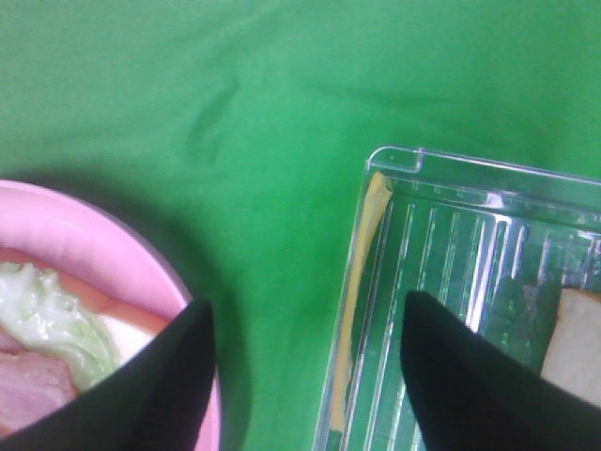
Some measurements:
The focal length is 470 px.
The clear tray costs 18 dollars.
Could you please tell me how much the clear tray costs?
The clear tray costs 18 dollars.
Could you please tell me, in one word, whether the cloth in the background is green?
Yes
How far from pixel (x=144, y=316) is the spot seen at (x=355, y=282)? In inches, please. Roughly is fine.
Approximately 4 inches.
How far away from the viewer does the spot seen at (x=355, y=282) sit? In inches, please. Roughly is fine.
Approximately 9 inches.
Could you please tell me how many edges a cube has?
A cube has twelve edges.
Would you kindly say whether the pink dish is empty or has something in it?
The pink dish has something in it.
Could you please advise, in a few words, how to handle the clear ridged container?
Grip its rim gently, keep level.
